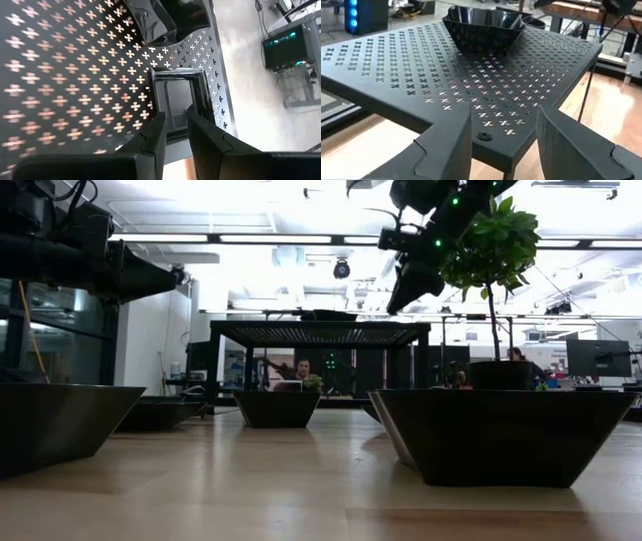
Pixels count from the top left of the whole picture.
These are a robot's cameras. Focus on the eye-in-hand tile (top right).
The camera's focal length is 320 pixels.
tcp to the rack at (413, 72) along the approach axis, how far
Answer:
16.4 centimeters
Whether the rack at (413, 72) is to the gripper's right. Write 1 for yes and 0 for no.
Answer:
0
